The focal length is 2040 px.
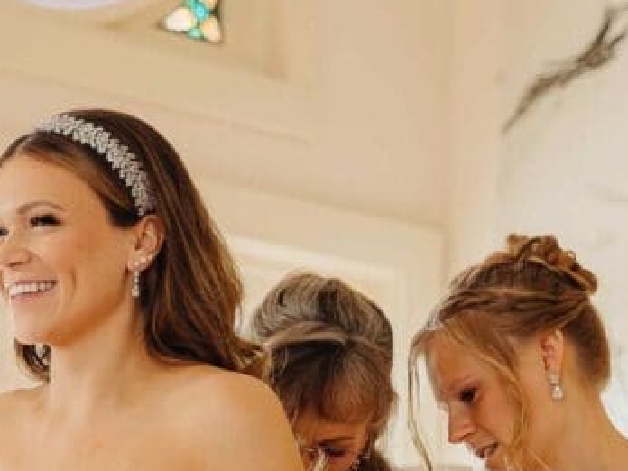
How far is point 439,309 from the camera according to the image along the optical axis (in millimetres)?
3523

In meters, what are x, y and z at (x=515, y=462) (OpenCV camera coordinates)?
(0.33, 0.38, 3.40)

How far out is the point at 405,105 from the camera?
6.33 metres

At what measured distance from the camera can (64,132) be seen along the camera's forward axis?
2954 millimetres

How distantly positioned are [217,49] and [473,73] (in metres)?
0.85

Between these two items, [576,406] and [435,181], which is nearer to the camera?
[576,406]

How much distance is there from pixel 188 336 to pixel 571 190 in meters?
3.03

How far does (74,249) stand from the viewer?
284cm

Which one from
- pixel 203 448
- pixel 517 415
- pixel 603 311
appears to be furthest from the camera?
pixel 603 311

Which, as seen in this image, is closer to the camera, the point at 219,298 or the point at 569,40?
the point at 219,298

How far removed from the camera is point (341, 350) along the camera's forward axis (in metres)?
3.59

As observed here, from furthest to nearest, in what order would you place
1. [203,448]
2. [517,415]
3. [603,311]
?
[603,311], [517,415], [203,448]

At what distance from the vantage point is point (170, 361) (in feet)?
9.57

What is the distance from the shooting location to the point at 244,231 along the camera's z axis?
576 centimetres

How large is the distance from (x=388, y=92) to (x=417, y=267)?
55 cm

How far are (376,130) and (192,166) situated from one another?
0.75m

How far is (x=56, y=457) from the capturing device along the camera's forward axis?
2884mm

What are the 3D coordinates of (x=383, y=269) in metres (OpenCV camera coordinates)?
(0.21, 0.10, 6.12)

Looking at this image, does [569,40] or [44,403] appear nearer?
[44,403]

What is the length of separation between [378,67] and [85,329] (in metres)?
3.49

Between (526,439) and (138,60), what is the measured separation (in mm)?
2538

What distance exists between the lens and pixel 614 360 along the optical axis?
18.2ft

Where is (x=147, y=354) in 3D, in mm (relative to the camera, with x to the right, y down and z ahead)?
(-239, 171, 2920)
